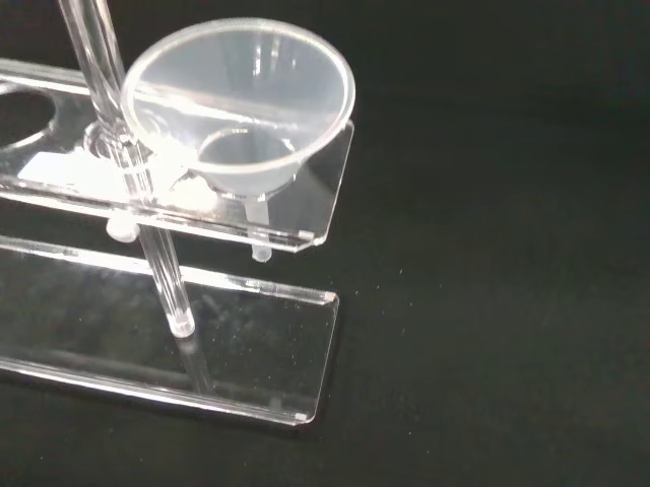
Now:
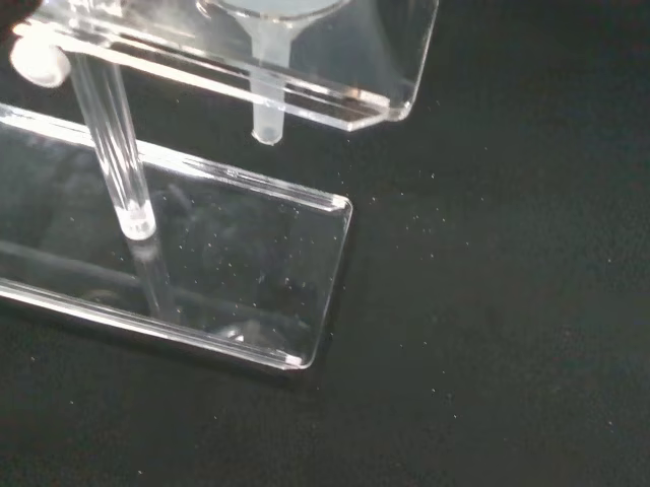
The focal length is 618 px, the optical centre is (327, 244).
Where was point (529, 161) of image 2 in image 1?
[476, 253]
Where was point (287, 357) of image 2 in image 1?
[296, 415]
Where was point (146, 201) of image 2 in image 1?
[187, 308]
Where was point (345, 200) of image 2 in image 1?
[334, 295]
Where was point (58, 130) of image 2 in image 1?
[123, 264]
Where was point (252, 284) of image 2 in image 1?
[267, 363]
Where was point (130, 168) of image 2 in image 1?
[176, 287]
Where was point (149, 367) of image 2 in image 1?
[195, 430]
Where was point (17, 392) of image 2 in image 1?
[102, 454]
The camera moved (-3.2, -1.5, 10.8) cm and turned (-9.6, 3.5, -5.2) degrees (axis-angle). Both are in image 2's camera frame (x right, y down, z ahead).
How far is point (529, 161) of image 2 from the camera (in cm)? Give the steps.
In image 1: (476, 253)
Lens distortion: small
With the camera's turn undone = (476, 253) rotated by (9.6, -3.5, 5.2) degrees = (441, 161)
Parallax in x = 441 - 529 = -88 px
Pixels from centre = 441 - 327 = 114 px
Depth = (focal length · move right - pixels from centre · move ahead) / parallax = (618 · (-3.2) - 114 · 10.8) / (-88) = (-1977.6 - 1231.2) / (-88) = -3208.8 / (-88) = 36.5 cm
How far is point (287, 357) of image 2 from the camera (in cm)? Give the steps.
In image 1: (296, 415)
Lens distortion: small
With the camera's turn undone = (296, 415) rotated by (9.6, -3.5, 5.2) degrees = (249, 303)
Parallax in y = 303 - 357 = -54 px
Pixels from centre = 303 - 244 = 59 px
Depth = (focal length · move down - pixels from centre · move ahead) / parallax = (618 · (-1.5) - 59 · 10.8) / (-54) = (-927 - 637.2) / (-54) = -1564.2 / (-54) = 29.0 cm
